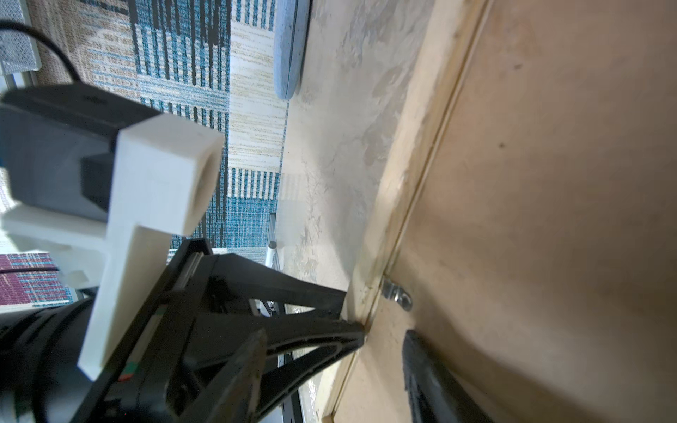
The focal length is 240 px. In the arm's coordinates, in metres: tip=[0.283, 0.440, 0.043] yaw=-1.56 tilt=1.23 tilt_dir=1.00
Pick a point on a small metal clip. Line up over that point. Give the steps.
Small metal clip: at (397, 296)
Where the gripper would land: (398, 330)
Gap right in the image ≈ 0.000 m
Gap up in the image ≈ 0.014 m
Image right, in the arm's axes = (cos(yaw), sin(yaw)) = (cos(-1.56), sin(-1.56)) = (0.011, -1.000)
Image up, in the arm's axes = (-sin(yaw), cos(yaw)) = (1.000, 0.011)
Move = gap right * image right + gap up * image up = 0.000 * (0.011, -1.000) + 0.014 * (1.000, 0.011) = (0.014, 0.000) m
Target = tip + move = (0.283, 0.440) + (0.014, 0.000) = (0.297, 0.440) m
Length of the move = sqrt(0.014^2 + 0.000^2) = 0.014 m
Lined up to begin with (within 0.02 m)? 0.014 < 0.02, so yes
